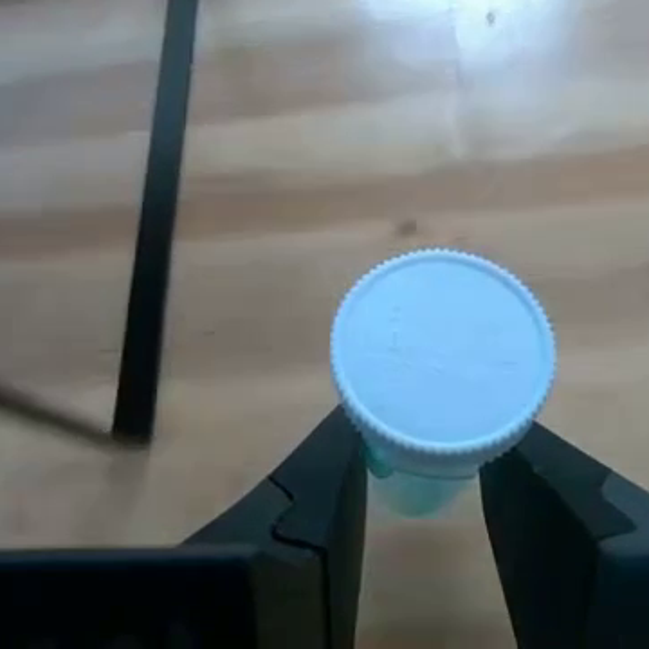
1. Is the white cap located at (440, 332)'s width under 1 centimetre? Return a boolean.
false
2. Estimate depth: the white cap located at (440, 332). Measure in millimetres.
67 millimetres
